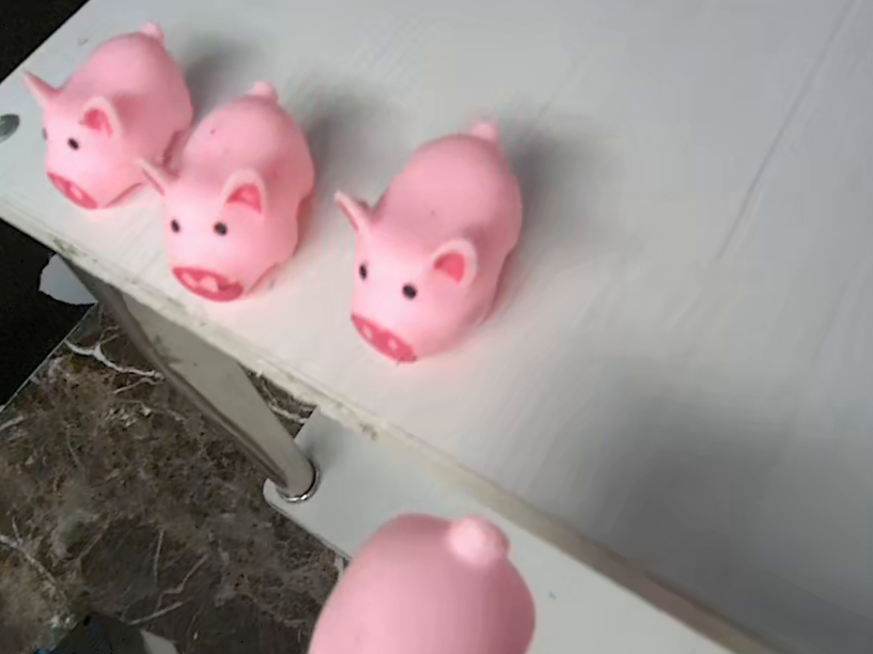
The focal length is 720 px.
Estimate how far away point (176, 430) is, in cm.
58.9
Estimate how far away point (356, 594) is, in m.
0.09
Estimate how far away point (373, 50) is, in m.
0.21
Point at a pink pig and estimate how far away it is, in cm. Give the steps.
Position in the image: (119, 112)
Edges: (47, 148), (188, 90)
Size in pixels = √((188 − 47)² + (148 − 90)²) = 152 px
Actual size ≈ 4.1 cm
Distance = focal length × actual size ÷ size in pixels = 720 × 4.1 ÷ 152 = 19.4 cm
